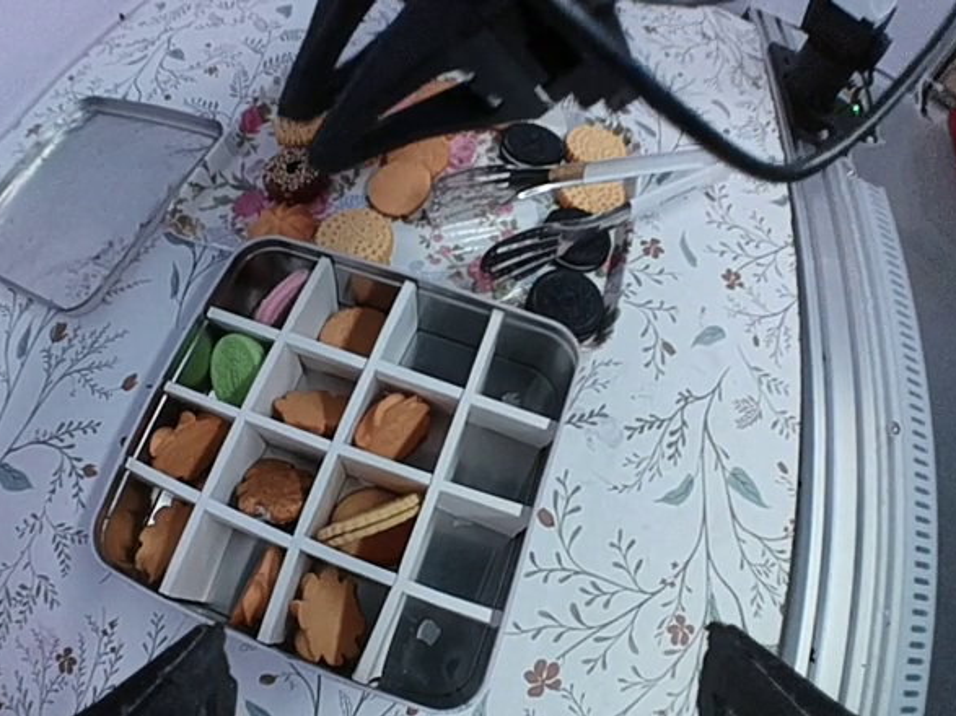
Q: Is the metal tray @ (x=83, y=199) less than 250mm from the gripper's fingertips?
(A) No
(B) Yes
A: A
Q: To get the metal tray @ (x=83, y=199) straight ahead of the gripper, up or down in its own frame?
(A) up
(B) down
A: A
